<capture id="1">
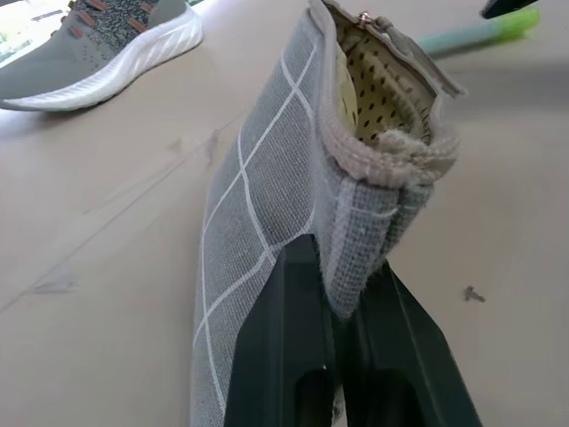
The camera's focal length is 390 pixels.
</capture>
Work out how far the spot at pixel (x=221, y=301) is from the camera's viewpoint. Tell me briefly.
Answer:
11.8 cm or so.
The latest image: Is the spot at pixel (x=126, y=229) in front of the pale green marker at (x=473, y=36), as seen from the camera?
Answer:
yes
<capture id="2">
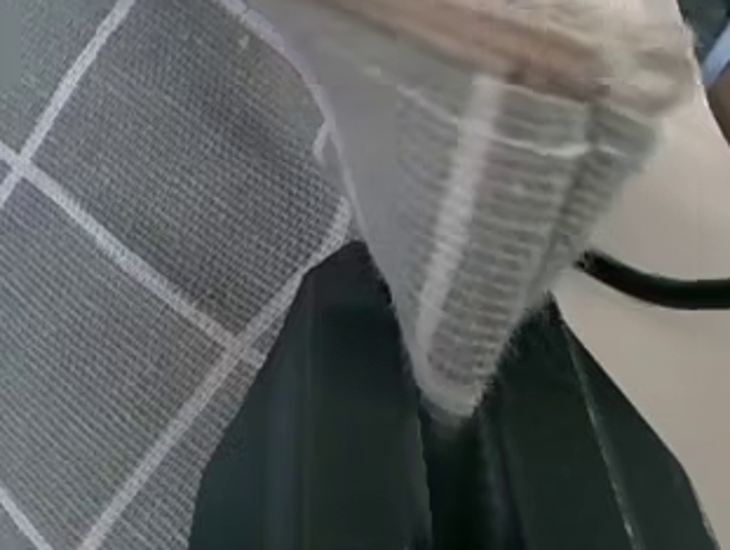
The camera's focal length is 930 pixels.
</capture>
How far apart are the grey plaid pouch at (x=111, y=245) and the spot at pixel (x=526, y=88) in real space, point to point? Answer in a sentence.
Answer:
It's about 6.9 cm.
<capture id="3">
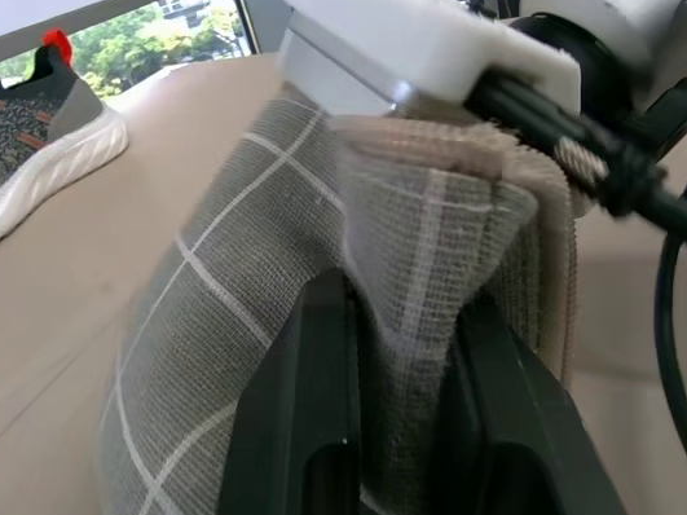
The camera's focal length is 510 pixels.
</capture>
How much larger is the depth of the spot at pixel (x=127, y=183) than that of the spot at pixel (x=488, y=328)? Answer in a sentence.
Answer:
That's about 33.4 cm.
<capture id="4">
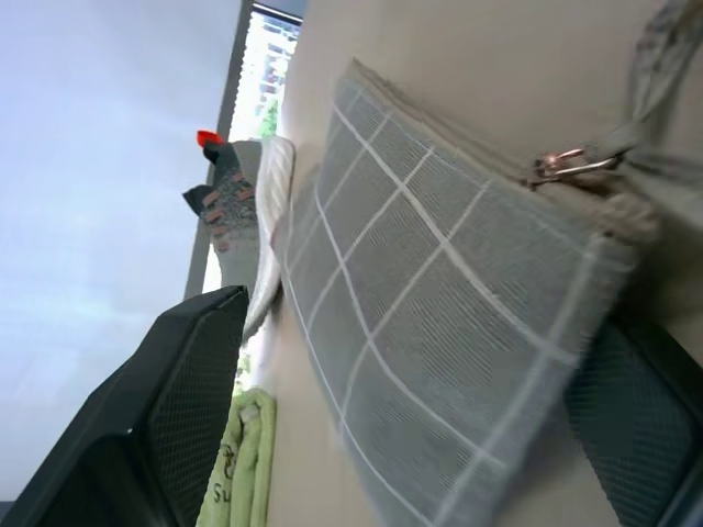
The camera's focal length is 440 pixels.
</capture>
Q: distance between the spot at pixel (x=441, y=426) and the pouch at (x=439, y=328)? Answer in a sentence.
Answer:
My estimate is 2.1 cm.
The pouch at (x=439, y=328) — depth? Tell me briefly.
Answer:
Depth: 9.4 cm.
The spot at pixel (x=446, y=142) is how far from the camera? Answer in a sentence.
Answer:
The camera is 10.9 cm from the spot at pixel (x=446, y=142).
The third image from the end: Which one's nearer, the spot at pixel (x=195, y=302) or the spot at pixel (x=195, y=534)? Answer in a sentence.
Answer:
The closer one is the spot at pixel (x=195, y=534).
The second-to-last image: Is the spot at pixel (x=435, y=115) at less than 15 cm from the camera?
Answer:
yes
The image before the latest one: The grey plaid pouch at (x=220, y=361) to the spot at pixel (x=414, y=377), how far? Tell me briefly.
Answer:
approx 4.2 cm
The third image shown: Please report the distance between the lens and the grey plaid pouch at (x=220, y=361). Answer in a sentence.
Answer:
The depth is 9.5 cm.
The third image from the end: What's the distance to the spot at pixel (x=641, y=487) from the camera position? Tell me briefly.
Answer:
Depth: 6.4 cm.
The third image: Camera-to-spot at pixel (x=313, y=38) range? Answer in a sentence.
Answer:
The camera is 9.8 cm from the spot at pixel (x=313, y=38).
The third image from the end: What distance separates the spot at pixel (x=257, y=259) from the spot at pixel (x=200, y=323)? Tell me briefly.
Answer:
About 1.0 cm apart.
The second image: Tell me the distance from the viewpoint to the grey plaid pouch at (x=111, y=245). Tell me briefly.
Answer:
Roughly 11.3 cm.
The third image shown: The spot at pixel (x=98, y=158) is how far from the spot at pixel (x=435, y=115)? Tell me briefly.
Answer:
42.4 cm or so.
